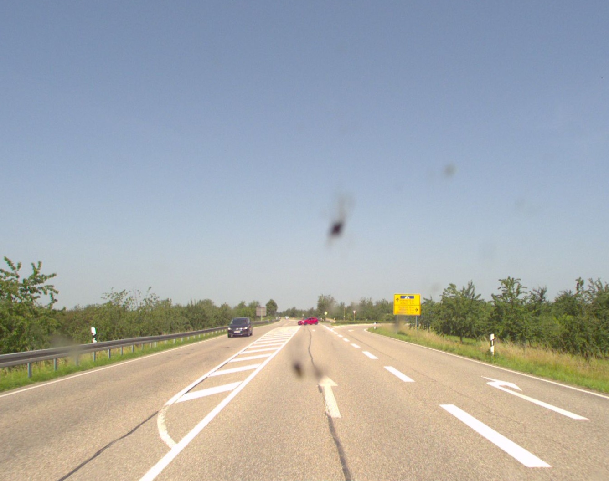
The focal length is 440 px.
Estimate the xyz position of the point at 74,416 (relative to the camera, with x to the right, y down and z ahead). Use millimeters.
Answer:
(-3837, 2882, 7035)

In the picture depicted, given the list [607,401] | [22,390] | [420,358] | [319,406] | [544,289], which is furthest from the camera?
[544,289]

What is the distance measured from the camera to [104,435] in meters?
5.75

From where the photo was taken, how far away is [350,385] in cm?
992

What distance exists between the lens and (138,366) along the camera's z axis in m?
15.1

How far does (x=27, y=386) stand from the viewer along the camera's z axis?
10696 millimetres

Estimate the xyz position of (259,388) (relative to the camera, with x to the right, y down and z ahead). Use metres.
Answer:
(-1.03, 3.29, 9.61)

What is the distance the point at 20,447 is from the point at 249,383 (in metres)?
5.57

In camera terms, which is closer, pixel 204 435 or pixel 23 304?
pixel 204 435

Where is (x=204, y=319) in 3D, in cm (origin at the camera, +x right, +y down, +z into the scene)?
(-1330, 1053, 5812)

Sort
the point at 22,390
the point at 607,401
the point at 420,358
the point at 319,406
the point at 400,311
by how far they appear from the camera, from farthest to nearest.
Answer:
the point at 400,311 > the point at 420,358 > the point at 22,390 > the point at 607,401 > the point at 319,406

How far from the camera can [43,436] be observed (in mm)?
5818

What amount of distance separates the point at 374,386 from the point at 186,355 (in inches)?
497

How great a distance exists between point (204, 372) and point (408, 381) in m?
6.01

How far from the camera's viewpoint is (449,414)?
673 centimetres

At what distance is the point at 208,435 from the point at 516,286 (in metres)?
36.7

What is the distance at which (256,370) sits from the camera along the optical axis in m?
12.8

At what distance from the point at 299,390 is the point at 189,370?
17.9ft

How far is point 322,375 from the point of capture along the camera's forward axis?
38.1ft

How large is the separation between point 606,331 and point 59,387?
3081 centimetres

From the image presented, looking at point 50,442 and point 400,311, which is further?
point 400,311

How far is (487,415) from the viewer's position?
6702mm

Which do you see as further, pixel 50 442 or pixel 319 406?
pixel 319 406
